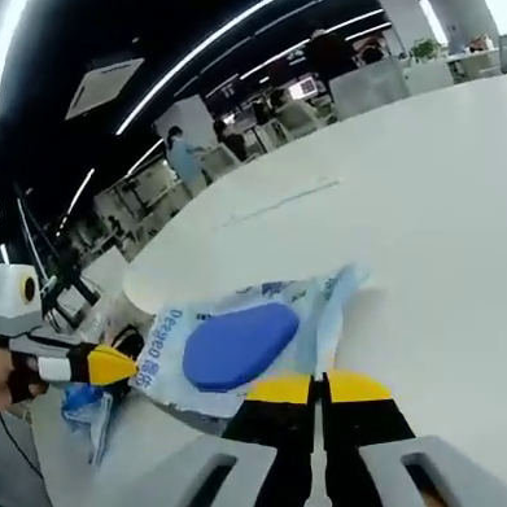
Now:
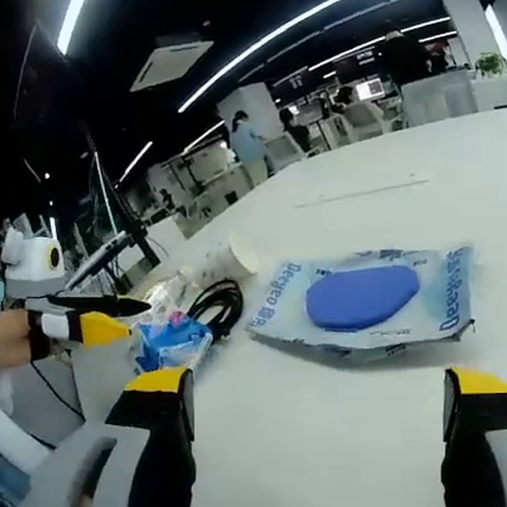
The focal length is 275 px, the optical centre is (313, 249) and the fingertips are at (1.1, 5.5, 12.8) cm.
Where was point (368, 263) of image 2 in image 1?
[248, 302]
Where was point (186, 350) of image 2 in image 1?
[89, 412]
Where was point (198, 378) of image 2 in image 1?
[105, 441]
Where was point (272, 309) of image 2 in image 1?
[156, 363]
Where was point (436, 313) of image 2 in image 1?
[303, 364]
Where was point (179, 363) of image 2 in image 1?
[88, 426]
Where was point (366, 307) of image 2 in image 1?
[237, 361]
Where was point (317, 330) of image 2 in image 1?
[192, 389]
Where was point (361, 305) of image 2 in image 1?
[232, 358]
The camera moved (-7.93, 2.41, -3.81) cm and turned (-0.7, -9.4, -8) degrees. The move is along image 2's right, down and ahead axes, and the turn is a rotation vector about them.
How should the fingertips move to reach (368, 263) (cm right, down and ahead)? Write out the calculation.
Match in image 1: (248, 302)
Lens distortion: small
Without the rotation = (248, 302) rotated by (0.7, 9.4, 8) degrees = (288, 291)
Shift in x = 288 - 368 = -80 px
Pixels from centre = 288 - 313 = -25 px
Depth = (focal length * move right - pixels from centre * move ahead) / shift = (275 * (-7.93) - (-25) * (-3.81)) / (-80) = (-2180.75 - 95.25) / (-80) = -2276 / (-80) = 28.4 cm
Right of the camera: about 5.9 cm
Down from the camera: about 1.5 cm
From the fingertips = (right, down, depth) - fingertips = (5.9, 1.5, 28.4) - (1.1, 5.5, 12.8) = (4.8, -4.0, 15.6) cm
Between the fingers? no
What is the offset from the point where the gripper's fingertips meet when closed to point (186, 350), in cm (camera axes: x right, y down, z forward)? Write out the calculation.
Match in image 1: (89, 412)
Lens distortion: too large to triangulate
Depth by eye: about 22.4 cm
Right of the camera: about -11.9 cm
Down from the camera: about 9.5 cm
From the fingertips = (right, down, depth) - fingertips = (-11.9, 9.5, 22.4) - (1.1, 5.5, 12.8) = (-13.0, 4.0, 9.6) cm
Between the fingers? no
